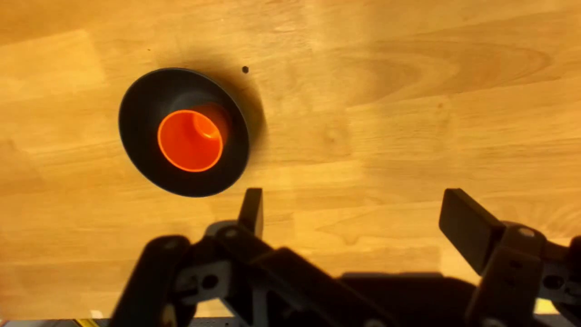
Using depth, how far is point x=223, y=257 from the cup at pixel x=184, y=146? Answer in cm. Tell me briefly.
Close to 37 cm.
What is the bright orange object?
A cup
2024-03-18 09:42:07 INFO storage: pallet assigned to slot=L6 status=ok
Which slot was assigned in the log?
The pallet was assigned to slot L6.
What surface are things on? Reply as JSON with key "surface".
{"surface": "light wooden tabletop"}
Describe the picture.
An orange cup sits in a black bowl on a light wooden surface, with dark gripper fingers at the bottom of the view.
